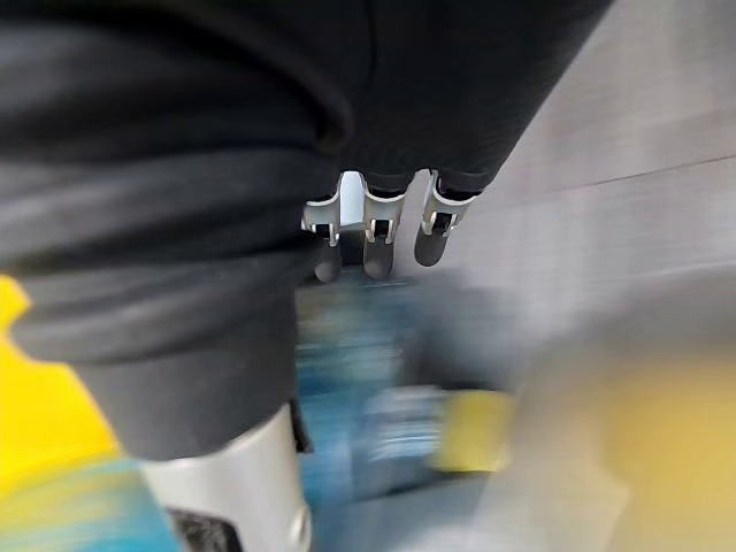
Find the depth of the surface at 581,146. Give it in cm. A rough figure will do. around 58cm
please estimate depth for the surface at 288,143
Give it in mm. around 54mm
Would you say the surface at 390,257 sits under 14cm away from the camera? no
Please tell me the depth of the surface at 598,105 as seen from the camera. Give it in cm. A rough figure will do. around 58cm
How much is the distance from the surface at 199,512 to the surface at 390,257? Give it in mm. around 134mm
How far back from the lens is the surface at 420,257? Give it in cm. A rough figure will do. around 17cm
